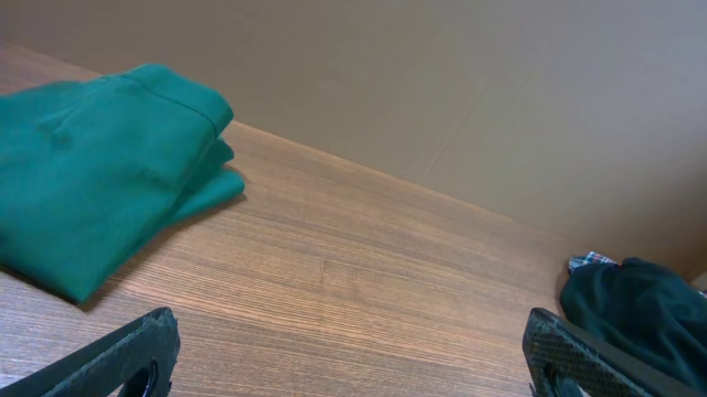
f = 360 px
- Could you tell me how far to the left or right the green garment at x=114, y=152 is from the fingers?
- 20.0 centimetres to the left, roughly.
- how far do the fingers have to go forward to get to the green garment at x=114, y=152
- About 21.3 centimetres along the axis.
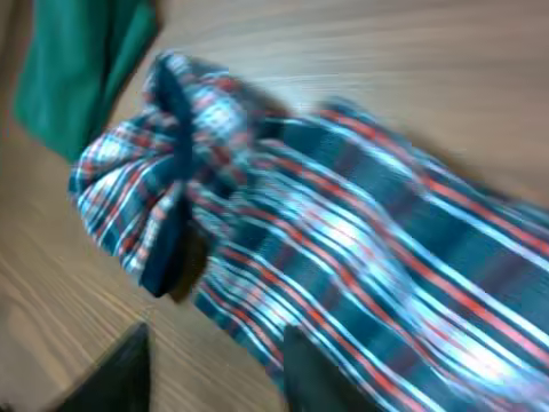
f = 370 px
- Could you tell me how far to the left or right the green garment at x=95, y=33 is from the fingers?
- 14.9 centimetres to the left, roughly.
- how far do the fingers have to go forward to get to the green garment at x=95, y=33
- About 38.5 centimetres along the axis.
